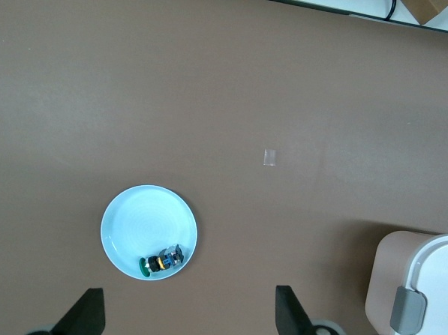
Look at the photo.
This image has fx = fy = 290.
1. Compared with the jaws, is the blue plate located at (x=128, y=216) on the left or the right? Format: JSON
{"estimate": "left"}
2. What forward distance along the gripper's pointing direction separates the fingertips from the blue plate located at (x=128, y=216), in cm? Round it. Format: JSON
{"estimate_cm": 40}
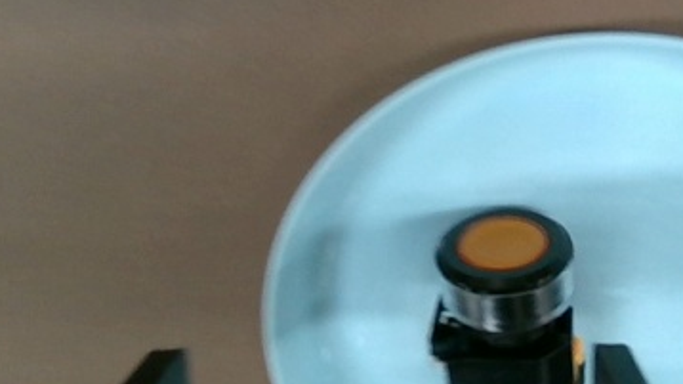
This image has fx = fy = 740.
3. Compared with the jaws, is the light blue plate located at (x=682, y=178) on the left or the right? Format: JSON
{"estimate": "right"}
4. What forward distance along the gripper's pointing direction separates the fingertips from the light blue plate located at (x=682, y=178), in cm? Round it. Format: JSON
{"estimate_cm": 3}
